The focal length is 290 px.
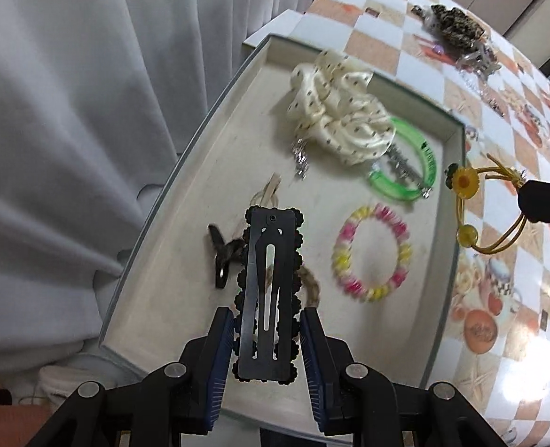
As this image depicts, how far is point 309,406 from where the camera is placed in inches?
6.88

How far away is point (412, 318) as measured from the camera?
0.203 m

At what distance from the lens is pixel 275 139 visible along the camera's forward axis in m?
0.233

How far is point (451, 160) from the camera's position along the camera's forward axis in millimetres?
240

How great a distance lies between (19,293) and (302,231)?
1.623 feet

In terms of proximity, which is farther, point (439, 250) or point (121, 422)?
point (439, 250)

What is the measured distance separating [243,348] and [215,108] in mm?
169

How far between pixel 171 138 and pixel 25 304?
0.487m

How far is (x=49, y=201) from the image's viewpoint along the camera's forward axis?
1.118ft

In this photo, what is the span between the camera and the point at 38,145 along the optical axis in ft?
0.822

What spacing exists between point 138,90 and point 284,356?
0.502 meters

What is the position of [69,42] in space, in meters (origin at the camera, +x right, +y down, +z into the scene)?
(-0.271, -0.251, 0.259)

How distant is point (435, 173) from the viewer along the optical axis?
23.1 centimetres

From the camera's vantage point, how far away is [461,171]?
0.140 meters

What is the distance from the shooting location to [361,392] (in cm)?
6.7

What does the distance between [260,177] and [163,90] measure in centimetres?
44.9

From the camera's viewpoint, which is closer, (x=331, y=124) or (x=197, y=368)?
(x=197, y=368)

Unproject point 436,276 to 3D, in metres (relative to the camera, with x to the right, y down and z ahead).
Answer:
(0.130, 0.041, 0.206)

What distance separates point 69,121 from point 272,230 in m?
0.413

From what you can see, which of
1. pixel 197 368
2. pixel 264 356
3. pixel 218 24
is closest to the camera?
pixel 197 368

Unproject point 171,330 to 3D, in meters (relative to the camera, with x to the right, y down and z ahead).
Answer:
(-0.072, 0.073, 0.183)

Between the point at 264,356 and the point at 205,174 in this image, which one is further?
the point at 205,174

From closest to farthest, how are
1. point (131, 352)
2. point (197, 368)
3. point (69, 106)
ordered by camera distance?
point (197, 368), point (131, 352), point (69, 106)
